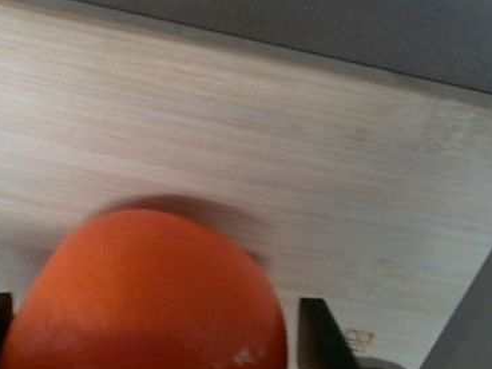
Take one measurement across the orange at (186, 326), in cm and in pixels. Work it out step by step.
Actual size ≈ 7.0 cm
Edges: (11, 326), (285, 326)
Size in pixels = 285 − 11 = 274 px
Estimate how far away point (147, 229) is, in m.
0.136
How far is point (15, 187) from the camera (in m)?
0.151
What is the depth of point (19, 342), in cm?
12.4
